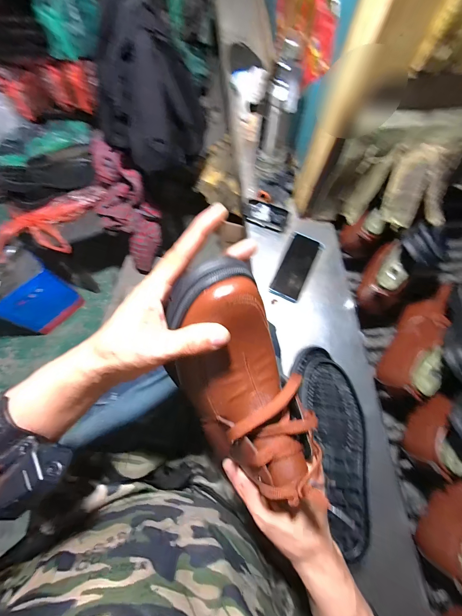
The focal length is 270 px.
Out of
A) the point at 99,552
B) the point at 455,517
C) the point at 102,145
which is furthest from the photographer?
the point at 102,145

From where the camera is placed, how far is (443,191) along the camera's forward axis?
1.674 ft

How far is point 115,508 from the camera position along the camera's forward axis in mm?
333

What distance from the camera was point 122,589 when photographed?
0.214m

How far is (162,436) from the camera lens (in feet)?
1.331

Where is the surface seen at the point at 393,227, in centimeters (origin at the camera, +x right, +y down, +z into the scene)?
(31.2, -15.3, 52.0)

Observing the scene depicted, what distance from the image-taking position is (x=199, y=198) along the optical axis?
1.073 metres

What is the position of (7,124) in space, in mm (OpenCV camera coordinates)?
(-880, -726, 1067)

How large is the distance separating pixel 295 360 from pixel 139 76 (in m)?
0.671

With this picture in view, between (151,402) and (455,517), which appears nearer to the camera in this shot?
(151,402)

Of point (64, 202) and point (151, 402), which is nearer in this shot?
point (151, 402)

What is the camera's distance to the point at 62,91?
3.527 feet

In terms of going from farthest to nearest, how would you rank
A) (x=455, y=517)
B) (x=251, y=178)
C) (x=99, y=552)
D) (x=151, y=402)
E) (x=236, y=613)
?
1. (x=251, y=178)
2. (x=455, y=517)
3. (x=151, y=402)
4. (x=99, y=552)
5. (x=236, y=613)

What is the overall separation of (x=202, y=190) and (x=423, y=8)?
0.827 meters

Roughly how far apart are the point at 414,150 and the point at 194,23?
1437 millimetres

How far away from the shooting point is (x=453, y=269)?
28.19 inches

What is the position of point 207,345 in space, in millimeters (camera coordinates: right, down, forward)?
(-19, 29, 214)

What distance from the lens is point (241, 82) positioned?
0.735 metres

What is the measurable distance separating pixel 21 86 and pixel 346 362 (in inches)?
61.59

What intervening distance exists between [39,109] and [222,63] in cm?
82.4

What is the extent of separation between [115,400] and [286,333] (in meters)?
0.338

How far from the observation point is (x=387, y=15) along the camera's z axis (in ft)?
1.005

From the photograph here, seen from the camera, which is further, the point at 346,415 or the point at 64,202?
the point at 64,202
